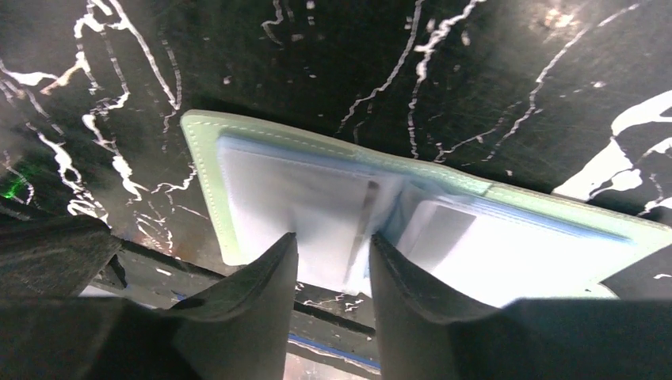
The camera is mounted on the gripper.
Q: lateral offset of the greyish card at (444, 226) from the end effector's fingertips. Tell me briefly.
Close to 40 mm to the right.
